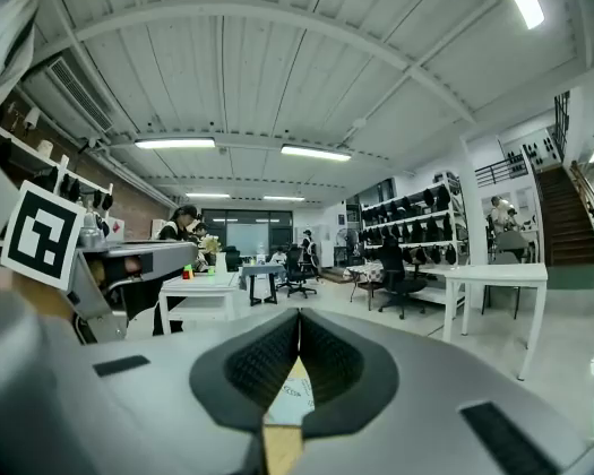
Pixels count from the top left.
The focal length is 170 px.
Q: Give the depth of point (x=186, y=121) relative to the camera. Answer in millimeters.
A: 1971 mm.
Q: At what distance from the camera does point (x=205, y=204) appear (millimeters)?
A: 4411 mm.
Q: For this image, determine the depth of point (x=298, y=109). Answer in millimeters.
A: 1970 mm.
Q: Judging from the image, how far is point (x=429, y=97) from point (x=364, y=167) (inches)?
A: 87 in.
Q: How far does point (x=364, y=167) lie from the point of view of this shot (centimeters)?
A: 368 cm.
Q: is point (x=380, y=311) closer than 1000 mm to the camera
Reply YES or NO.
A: NO.
